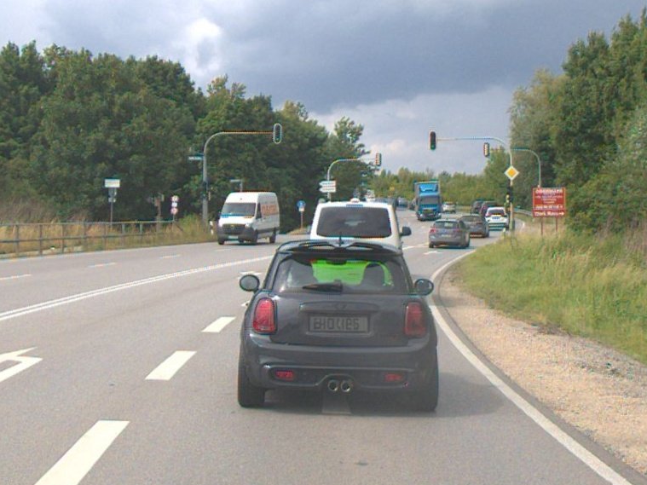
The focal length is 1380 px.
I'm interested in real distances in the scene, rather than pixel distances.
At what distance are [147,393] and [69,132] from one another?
6775 centimetres

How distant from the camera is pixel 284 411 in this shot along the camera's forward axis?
458 inches

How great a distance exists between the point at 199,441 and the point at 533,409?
345 cm

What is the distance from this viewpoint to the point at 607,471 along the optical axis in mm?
8983

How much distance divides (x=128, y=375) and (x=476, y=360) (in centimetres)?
431

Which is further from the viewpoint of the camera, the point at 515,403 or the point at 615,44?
the point at 615,44

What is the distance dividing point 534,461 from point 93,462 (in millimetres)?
2954

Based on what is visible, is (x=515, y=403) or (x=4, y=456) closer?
(x=4, y=456)

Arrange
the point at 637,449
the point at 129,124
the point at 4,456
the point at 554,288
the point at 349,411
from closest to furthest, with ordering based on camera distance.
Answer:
the point at 4,456
the point at 637,449
the point at 349,411
the point at 554,288
the point at 129,124

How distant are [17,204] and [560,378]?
58.4 metres

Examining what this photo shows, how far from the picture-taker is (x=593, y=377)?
15.2 metres

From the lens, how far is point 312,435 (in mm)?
10362

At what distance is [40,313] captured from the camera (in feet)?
75.2

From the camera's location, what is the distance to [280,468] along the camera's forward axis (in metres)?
8.97

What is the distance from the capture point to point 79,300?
26.7 m

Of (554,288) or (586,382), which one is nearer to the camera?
(586,382)

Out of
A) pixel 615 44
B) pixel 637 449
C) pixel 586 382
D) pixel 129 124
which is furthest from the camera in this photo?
pixel 129 124

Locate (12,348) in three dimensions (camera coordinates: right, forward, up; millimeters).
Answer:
(-3808, 16723, -1232)

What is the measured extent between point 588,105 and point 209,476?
62103mm

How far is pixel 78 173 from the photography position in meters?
77.0

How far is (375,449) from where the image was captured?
9738mm

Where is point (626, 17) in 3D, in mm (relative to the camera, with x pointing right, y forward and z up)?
(15491, 71098, 10975)

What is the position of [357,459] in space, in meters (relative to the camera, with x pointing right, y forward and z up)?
(0.23, 9.41, -1.41)
